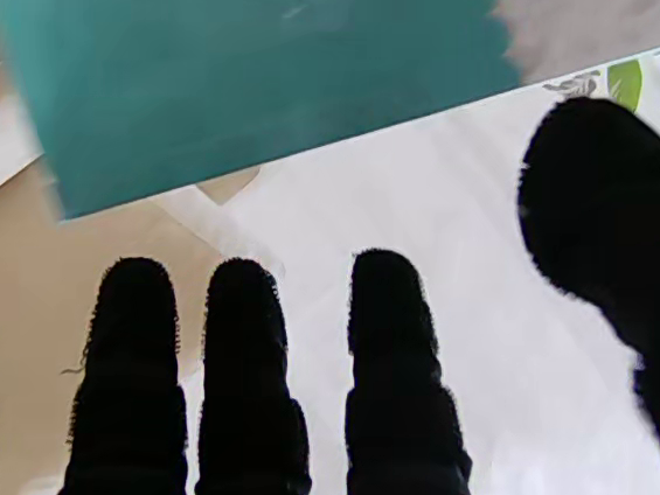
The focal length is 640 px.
the surface at (19,479) depth from viewpoint - 47.3 cm
the surface at (419,60) depth estimate - 13.4 cm
true distance the surface at (311,288) to the surface at (438,65) - 45.6 cm
the surface at (438,65) depth - 13.6 cm
farther from camera (the surface at (42,68) vs the surface at (511,392)) - The surface at (511,392)
the surface at (126,110) depth (from camera) - 12.6 cm
the surface at (311,288) depth (from camera) - 58.3 cm
